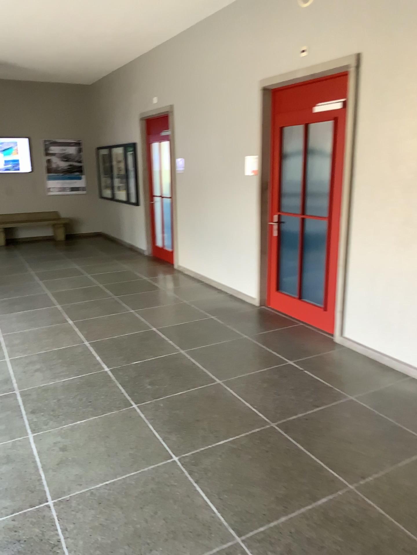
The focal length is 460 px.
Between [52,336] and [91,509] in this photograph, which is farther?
[52,336]

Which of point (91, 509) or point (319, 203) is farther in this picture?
point (319, 203)

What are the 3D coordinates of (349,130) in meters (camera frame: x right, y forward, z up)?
(1.18, 3.83, 1.18)

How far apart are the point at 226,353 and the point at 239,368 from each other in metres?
0.33

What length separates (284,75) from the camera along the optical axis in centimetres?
440

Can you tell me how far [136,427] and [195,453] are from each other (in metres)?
0.47

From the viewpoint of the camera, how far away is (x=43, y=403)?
10.6 ft

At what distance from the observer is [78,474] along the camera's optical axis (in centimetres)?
249

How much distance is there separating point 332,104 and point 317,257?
4.74ft

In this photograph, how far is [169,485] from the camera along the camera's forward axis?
2398 mm

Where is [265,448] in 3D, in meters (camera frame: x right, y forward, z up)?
(0.33, 2.69, -1.04)

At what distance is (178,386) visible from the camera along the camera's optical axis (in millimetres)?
3465

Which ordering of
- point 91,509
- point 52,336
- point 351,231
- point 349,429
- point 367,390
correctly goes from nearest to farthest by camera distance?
point 91,509, point 349,429, point 367,390, point 351,231, point 52,336

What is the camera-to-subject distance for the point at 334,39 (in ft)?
12.7

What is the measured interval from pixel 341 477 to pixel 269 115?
11.5 ft

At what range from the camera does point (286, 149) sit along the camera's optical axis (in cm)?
469

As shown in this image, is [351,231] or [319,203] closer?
[351,231]

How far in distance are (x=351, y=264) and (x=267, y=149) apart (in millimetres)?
1561

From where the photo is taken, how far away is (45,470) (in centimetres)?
253

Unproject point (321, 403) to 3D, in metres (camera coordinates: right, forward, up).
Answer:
(0.78, 3.17, -0.91)

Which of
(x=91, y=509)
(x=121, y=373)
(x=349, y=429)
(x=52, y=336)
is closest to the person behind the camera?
(x=91, y=509)

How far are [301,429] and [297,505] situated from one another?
0.66 meters

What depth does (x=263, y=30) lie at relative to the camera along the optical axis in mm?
4582
